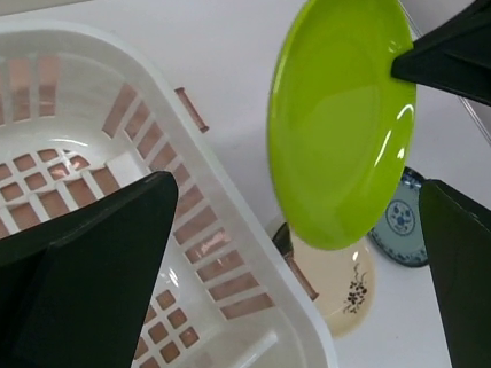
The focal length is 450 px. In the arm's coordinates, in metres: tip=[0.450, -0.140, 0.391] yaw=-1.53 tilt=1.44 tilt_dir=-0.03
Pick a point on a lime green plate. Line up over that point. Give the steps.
Lime green plate: at (340, 116)
Where the gripper would land: (126, 323)
Gap right in the picture ≈ 0.060 m
Gap up in the picture ≈ 0.085 m
Picture right, in the arm's axes = (cos(yaw), sin(yaw)) = (cos(-1.53), sin(-1.53)) = (0.041, -0.999)
Picture up, in the arm's axes = (-sin(yaw), cos(yaw)) = (0.999, 0.041)
Move = gap right × picture right + gap up × picture up = 0.060 × (0.041, -0.999) + 0.085 × (0.999, 0.041) = (0.087, -0.056) m
New position = tip + move = (0.450, -0.140) + (0.087, -0.056) = (0.537, -0.196) m
Length of the move = √(0.087² + (-0.056)²) = 0.103 m
Already lined up (within 0.02 m)? 0.103 ≥ 0.02, so no
